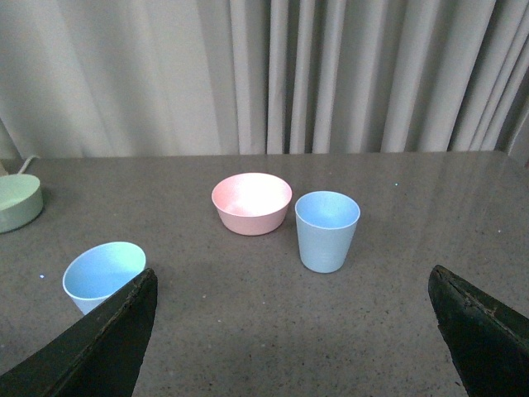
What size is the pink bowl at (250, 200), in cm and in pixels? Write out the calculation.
Actual size ≈ 11.3 cm
Opposite edges: (214, 204), (288, 204)
Size in pixels = 288 - 214 = 74 px
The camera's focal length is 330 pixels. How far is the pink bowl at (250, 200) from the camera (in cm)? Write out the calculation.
Distance = focal length × actual size / size in pixels = 330 × 11.3 / 74 = 50.4 cm
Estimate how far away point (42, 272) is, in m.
0.43
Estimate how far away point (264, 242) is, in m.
0.48
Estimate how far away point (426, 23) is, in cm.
56.8
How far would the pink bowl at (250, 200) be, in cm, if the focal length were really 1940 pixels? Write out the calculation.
Distance = focal length × actual size / size in pixels = 1940 × 11.3 / 74 = 296.2 cm
